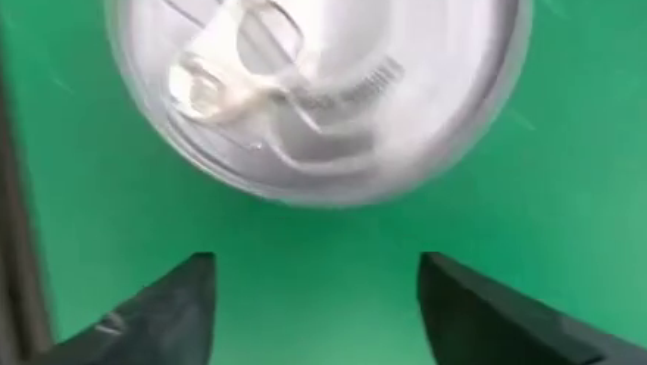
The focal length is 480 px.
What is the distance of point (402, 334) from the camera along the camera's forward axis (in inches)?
5.51

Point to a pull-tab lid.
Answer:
(313, 53)

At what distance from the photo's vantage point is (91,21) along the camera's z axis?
136 mm

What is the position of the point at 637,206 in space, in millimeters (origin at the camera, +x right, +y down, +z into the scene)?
(88, 7, 142)

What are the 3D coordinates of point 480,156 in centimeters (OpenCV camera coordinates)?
(4.4, -0.7, 14.0)

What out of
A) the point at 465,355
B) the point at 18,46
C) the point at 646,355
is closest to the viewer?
the point at 646,355

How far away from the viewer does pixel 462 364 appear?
0.291 feet

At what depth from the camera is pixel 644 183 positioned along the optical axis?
0.141 metres

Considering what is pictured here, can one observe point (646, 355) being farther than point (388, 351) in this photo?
No

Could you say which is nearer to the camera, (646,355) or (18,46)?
(646,355)

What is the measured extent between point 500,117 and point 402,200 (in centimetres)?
3.6

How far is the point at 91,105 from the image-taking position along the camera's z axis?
13.6cm

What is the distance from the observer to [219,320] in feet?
0.454

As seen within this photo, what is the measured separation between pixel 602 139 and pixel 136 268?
13.9 centimetres

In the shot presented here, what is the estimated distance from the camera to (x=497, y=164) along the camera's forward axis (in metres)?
0.140

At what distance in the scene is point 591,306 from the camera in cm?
14.2

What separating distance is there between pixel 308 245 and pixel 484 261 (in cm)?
5.1

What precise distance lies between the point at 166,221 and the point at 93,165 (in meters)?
0.027
